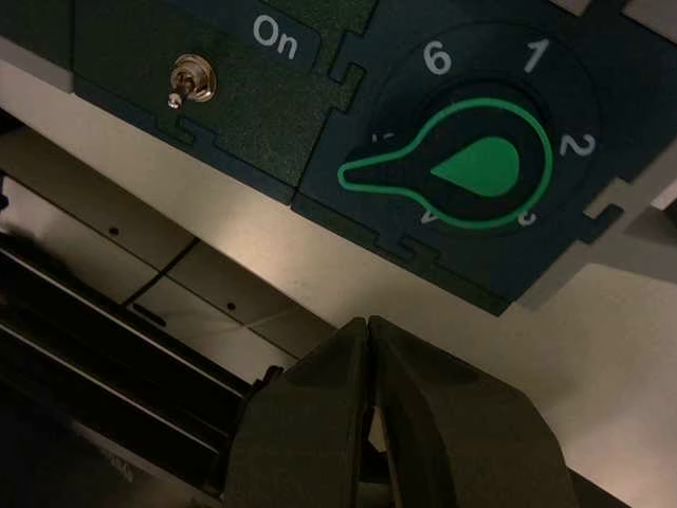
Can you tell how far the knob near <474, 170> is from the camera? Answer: 13.4 centimetres
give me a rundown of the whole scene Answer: A dark panel made of interlocking pieces sits at the top, with a small metal toggle switch beside the word On and a green-outlined rotary knob ringed by numbers. Below it is a pale surface, with dark rails and metal plates at the lower left. Two dark gripper fingers reach in from the bottom edge.
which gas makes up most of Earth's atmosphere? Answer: Nitrogen
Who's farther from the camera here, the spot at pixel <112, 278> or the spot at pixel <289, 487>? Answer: the spot at pixel <112, 278>
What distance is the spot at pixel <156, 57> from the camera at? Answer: 16.3 centimetres
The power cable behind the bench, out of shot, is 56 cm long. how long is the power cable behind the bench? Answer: 56 cm
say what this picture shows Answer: A robot gripper's dark fingers near a control panel with a toggle switch and a numbered rotary dial.
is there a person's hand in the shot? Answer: No, there's no hand in view.
